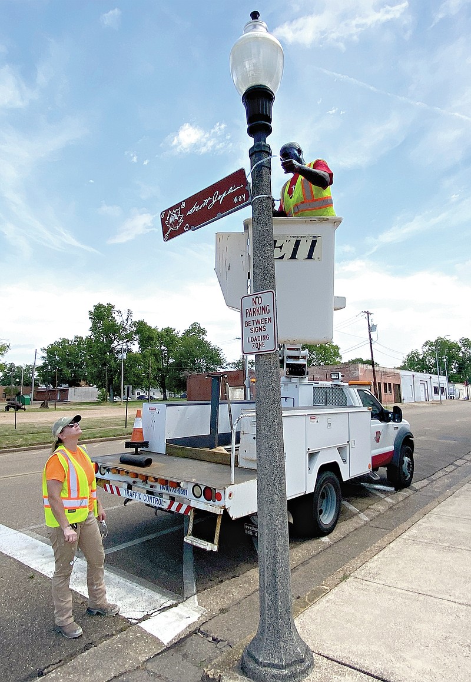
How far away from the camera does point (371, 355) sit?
48.0m

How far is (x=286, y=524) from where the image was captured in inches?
116

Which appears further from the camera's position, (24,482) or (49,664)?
(24,482)

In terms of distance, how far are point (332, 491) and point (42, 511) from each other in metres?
4.17

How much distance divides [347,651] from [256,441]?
1539mm

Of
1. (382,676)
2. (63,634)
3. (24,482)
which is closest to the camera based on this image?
(382,676)

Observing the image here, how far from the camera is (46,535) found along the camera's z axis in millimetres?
5637

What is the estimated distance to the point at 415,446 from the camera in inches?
582

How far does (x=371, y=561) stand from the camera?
4727 millimetres

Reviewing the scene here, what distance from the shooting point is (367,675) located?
111 inches

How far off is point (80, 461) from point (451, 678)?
2.94 metres

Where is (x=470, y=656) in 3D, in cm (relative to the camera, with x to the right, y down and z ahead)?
(153, 206, 301)

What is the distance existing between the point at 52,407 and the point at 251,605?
56553 mm

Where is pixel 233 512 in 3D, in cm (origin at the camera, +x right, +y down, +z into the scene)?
(-2, 146, 394)

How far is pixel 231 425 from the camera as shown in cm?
638

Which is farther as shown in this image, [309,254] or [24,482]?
[24,482]

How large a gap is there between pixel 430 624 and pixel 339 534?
246cm

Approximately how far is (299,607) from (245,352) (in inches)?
89.9

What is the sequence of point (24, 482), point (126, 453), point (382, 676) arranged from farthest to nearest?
1. point (24, 482)
2. point (126, 453)
3. point (382, 676)

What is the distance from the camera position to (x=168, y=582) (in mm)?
4348

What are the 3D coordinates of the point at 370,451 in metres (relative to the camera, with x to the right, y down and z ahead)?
(1.91, 1.57, 6.55)

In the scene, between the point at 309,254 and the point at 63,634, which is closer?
the point at 63,634

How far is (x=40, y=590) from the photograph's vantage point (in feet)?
13.7
